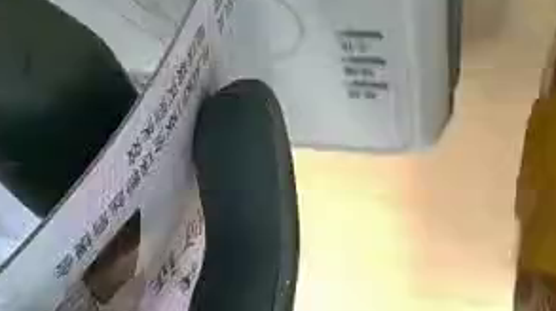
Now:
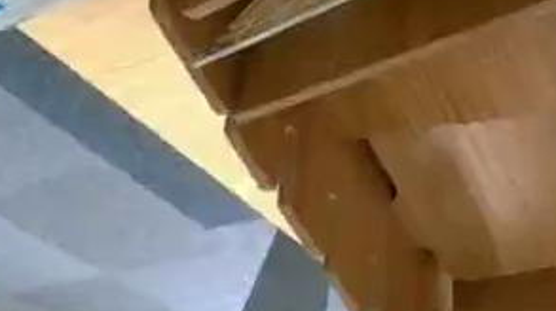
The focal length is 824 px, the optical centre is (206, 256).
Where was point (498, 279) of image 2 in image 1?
out of view
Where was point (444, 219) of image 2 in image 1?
out of view
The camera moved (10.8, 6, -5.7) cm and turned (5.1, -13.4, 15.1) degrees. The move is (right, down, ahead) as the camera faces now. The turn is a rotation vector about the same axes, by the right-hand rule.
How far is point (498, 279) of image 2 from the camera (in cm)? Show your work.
Same point in image 1: out of view, so can't triangulate
Estimated depth: about 27.4 cm
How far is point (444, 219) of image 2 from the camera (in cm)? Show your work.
Same point in image 1: out of view, so can't triangulate
Estimated depth: about 26.6 cm
